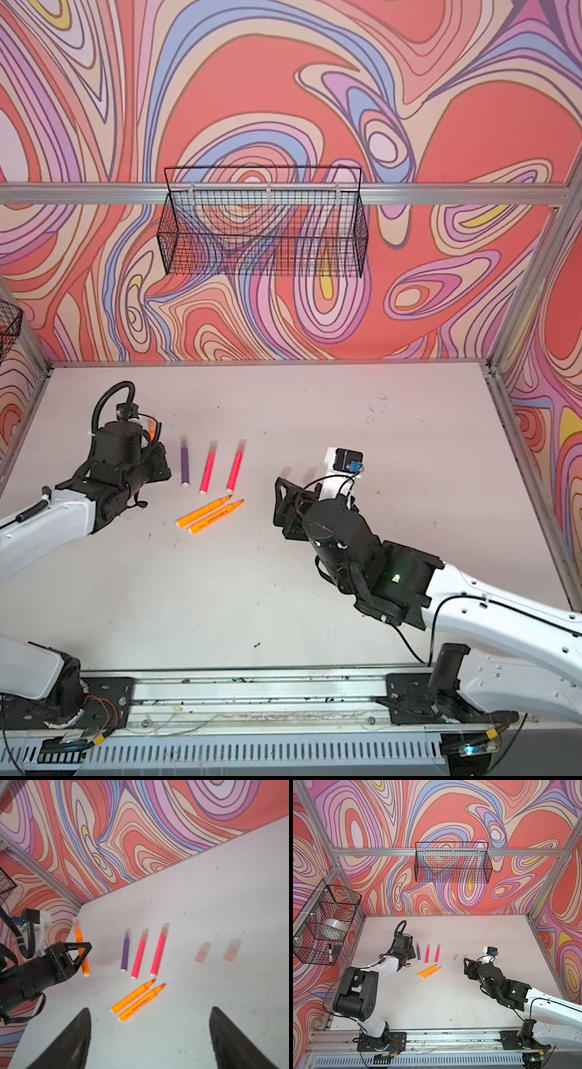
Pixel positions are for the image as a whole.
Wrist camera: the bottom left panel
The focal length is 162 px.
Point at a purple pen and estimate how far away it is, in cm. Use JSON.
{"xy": [124, 952], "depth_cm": 45.2}
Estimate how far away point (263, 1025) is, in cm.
23.2
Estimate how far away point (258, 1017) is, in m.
0.239
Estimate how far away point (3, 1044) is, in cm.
52.6
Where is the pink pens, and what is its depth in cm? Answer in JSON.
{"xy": [139, 955], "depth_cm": 42.0}
